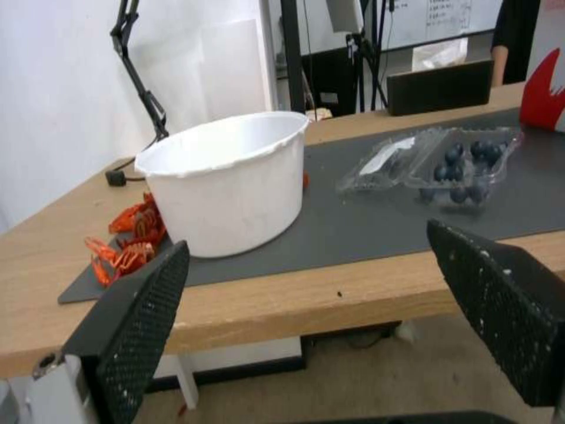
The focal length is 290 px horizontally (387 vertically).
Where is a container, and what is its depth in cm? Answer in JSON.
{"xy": [224, 178], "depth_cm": 28.5}
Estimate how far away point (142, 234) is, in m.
0.379
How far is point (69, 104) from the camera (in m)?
0.836
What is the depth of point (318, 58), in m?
2.684
